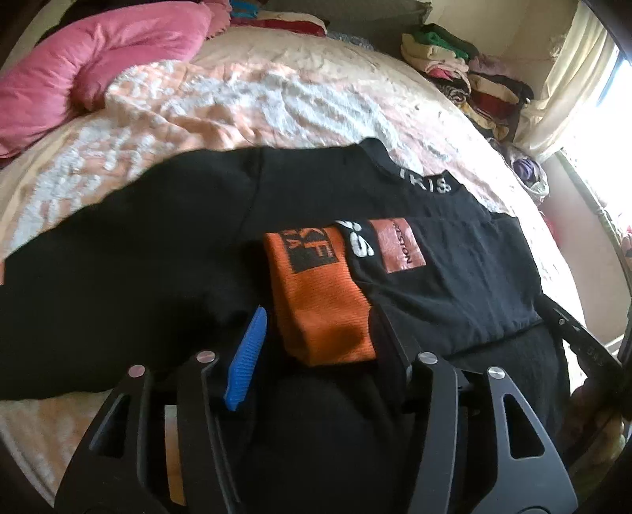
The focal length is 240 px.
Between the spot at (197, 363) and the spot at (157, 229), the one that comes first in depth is the spot at (197, 363).
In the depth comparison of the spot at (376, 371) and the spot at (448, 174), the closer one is the spot at (376, 371).
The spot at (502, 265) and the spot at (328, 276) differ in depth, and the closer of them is the spot at (328, 276).
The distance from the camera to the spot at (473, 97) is 1118 millimetres.
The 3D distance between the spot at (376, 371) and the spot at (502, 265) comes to 221 millimetres.
